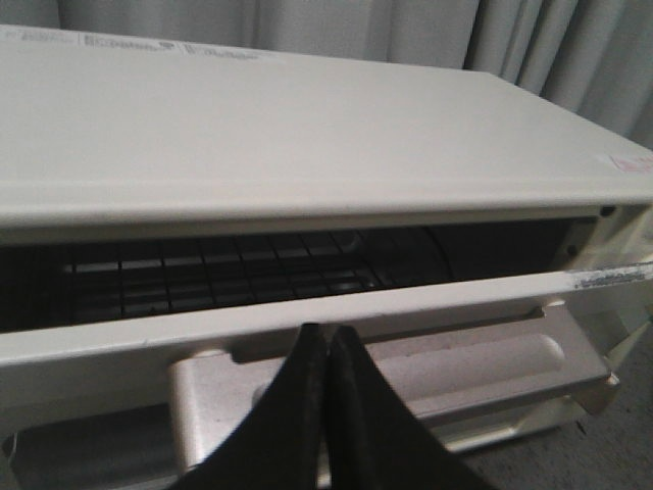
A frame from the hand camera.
Which is nearer to us in this shot, the spot at pixel <212, 30> or the spot at pixel <569, 406>?
A. the spot at pixel <569, 406>
B. the spot at pixel <212, 30>
=> A.
distance camera the spot at pixel <432, 341>
A. 0.204 meters
B. 0.348 meters
C. 0.593 meters
D. 0.119 meters
=> A.
Give me the range from the camera to the spot at pixel <316, 303>.
A. 0.042 meters
B. 0.115 meters
C. 0.069 meters
D. 0.191 meters
=> D.
What depth does the camera see the spot at pixel <342, 432> at?
A. 0.080 meters
B. 0.053 meters
=> A.
Compute the depth of the spot at pixel <1, 225> in camera coordinates.
A. 0.094 meters
B. 0.168 meters
=> B.
